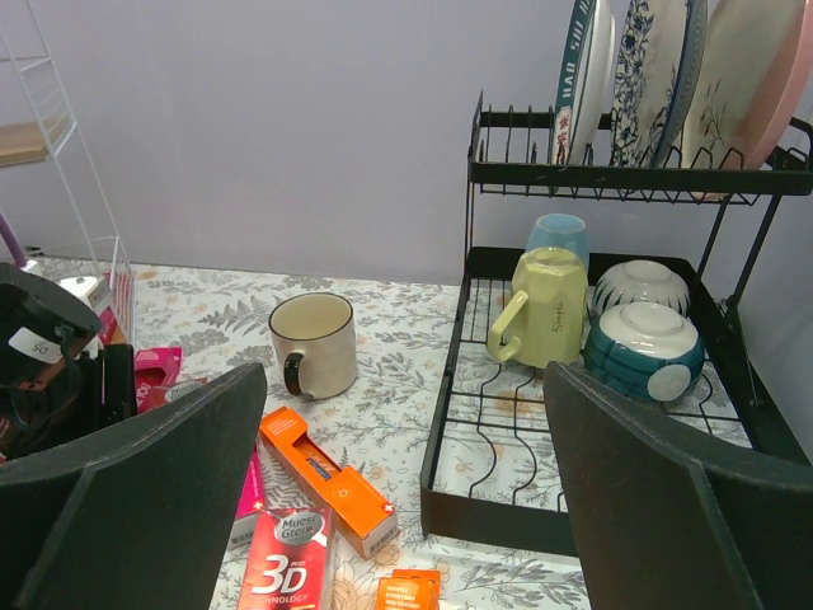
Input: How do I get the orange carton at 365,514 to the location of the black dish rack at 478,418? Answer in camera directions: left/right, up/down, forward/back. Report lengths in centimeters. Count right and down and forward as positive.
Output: [10.4, -4.9, 11.6]
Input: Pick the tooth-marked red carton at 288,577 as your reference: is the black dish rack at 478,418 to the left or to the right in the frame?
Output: right
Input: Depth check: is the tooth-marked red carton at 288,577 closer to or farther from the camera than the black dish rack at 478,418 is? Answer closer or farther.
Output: closer
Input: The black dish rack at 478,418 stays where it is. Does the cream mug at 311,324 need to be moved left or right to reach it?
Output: right
